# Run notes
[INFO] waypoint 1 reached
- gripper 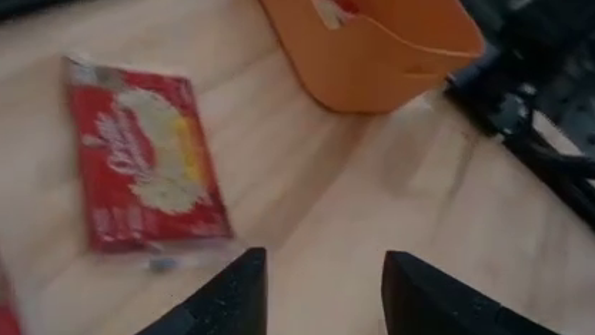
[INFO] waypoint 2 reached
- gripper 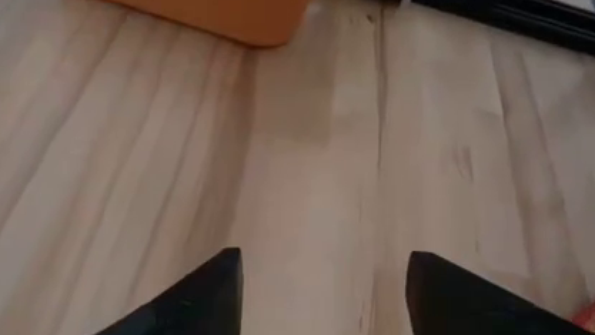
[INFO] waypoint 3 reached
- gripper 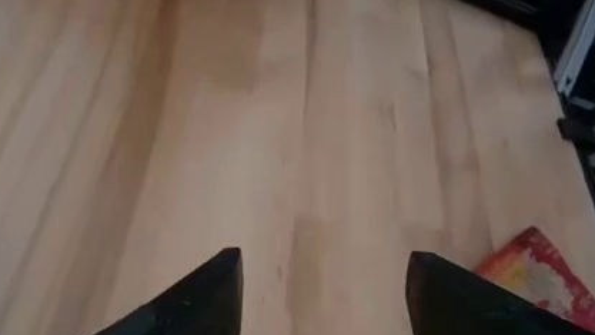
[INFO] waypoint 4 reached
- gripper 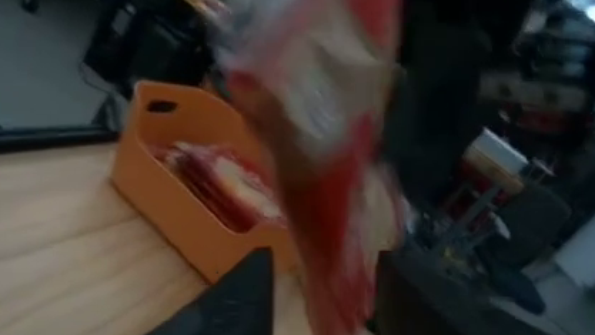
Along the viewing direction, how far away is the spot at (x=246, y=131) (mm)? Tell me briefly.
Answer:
The spot at (x=246, y=131) sits 660 millimeters from the camera.
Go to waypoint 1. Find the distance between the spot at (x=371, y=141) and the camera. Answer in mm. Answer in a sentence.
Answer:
Seen from the camera, the spot at (x=371, y=141) lies at a depth of 512 millimeters.
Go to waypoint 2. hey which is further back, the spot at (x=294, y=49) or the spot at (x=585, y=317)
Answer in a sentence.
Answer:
Between the spot at (x=294, y=49) and the spot at (x=585, y=317), the one lying at greater depth is the spot at (x=294, y=49).
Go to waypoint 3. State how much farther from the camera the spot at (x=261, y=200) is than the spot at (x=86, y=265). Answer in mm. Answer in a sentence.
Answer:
Relative to the spot at (x=86, y=265), the spot at (x=261, y=200) is further back by 71 millimeters.
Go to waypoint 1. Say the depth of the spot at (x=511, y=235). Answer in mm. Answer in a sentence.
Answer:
The z-distance from the camera to the spot at (x=511, y=235) is 553 millimeters.
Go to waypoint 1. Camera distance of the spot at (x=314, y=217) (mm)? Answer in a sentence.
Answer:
Looking through the camera, the spot at (x=314, y=217) is about 406 millimeters away.
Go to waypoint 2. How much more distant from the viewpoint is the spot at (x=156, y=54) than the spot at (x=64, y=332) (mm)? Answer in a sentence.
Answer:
The additional distance from the camera to the spot at (x=156, y=54), beyond the spot at (x=64, y=332), is 157 millimeters.
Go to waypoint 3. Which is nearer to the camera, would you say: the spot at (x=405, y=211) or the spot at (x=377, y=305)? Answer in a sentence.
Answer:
From the camera's viewpoint, the closer of the spot at (x=405, y=211) and the spot at (x=377, y=305) is the spot at (x=377, y=305).
